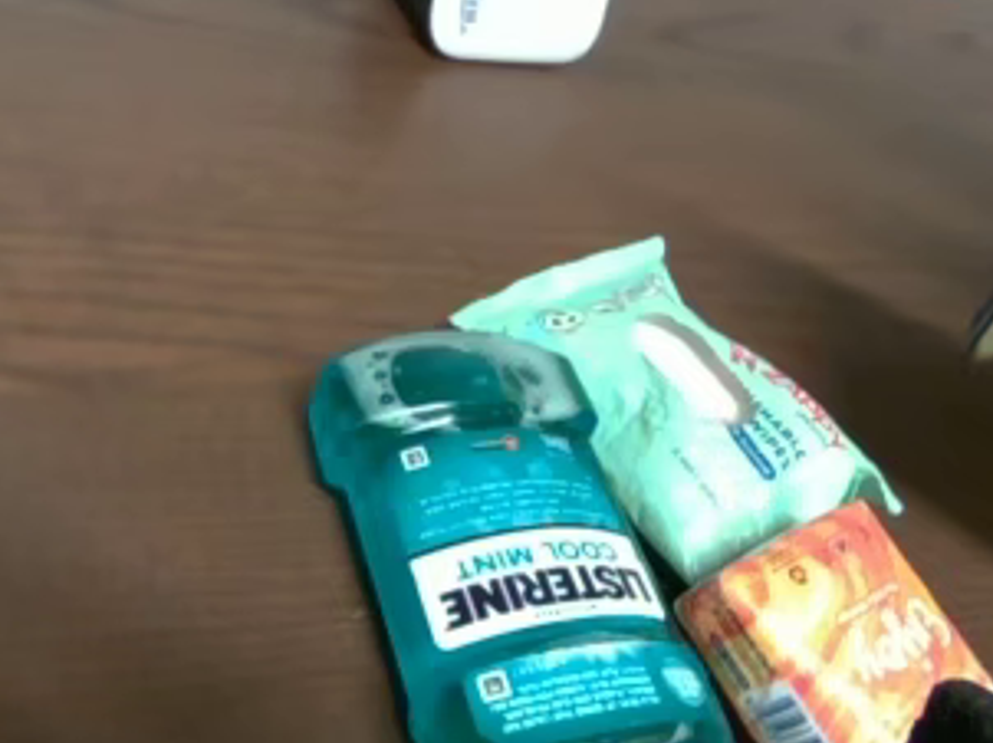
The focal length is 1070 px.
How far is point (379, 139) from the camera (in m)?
0.427
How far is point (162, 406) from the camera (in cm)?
30.1
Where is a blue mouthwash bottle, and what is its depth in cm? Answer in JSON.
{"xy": [560, 708], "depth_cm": 21.3}
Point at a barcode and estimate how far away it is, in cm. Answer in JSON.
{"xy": [787, 728], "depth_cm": 23.9}
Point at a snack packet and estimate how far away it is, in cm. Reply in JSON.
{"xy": [823, 632], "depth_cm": 23.9}
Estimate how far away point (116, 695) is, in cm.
23.6
